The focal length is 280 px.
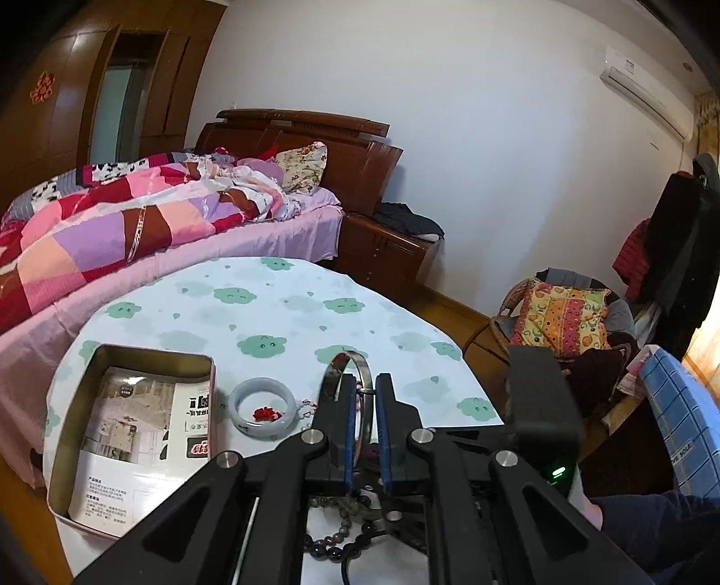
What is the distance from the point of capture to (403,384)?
0.36 meters

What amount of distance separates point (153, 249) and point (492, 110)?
6.366ft

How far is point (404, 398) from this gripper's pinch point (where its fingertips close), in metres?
0.23

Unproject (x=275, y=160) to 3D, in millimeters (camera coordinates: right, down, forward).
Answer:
(-583, -991, 1581)

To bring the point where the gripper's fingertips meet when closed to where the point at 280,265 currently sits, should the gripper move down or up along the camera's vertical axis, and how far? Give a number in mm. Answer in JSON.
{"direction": "up", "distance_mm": 122}

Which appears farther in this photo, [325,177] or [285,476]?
[325,177]

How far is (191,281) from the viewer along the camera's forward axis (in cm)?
40.5

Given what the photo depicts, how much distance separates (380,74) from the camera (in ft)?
4.71

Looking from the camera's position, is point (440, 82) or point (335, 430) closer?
point (335, 430)

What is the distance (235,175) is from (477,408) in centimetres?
150.0

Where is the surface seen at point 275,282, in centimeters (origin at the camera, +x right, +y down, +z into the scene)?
(-15.5, -4.9, 47.5)

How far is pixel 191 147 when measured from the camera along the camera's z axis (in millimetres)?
2419

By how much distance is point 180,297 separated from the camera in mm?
370

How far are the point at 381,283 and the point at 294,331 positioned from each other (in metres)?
1.27

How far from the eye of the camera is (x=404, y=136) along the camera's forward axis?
1.58m

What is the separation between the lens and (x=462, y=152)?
147.9cm

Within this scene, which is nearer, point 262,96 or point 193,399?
point 193,399

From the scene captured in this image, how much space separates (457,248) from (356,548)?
182.0 cm

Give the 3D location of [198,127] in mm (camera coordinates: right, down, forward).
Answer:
(-1922, -2136, 2271)

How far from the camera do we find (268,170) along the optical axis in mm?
1409

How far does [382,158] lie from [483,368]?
133.8 cm

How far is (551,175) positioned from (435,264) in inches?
41.06

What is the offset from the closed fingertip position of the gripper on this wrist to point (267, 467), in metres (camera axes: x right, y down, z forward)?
(-0.028, 0.011, -0.063)

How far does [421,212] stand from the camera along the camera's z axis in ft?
5.76

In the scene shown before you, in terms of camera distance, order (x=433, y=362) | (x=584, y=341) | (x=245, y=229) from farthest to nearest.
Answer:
(x=245, y=229), (x=584, y=341), (x=433, y=362)

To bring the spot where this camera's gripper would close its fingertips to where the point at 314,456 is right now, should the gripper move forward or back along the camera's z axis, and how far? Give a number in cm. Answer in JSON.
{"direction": "back", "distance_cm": 5.7}

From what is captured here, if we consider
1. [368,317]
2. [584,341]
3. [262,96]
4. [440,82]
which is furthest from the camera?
[262,96]
